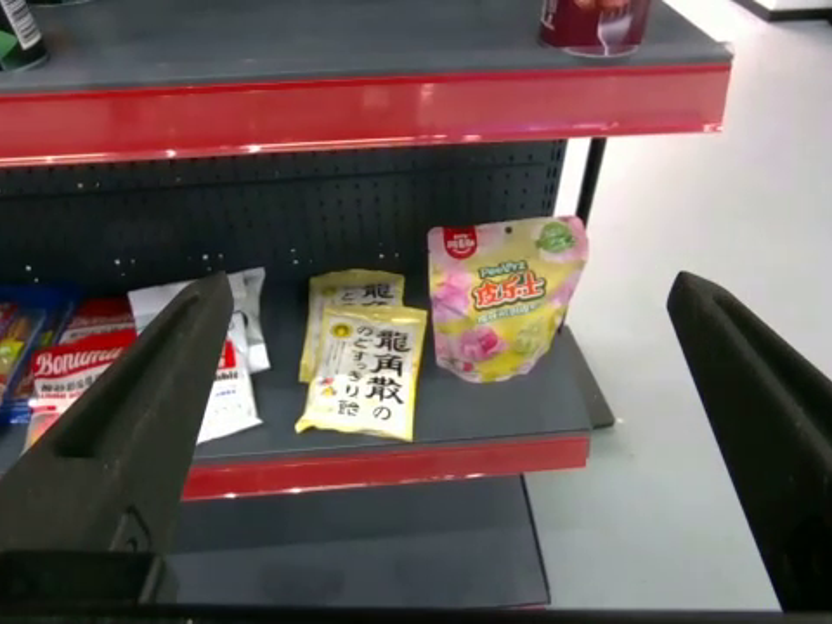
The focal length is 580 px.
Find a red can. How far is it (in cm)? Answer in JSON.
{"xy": [591, 26], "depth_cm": 33.3}
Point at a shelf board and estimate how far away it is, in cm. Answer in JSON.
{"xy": [184, 78], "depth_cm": 32.9}
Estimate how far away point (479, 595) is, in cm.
94.2
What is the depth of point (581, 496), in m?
1.130
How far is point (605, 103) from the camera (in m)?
0.347
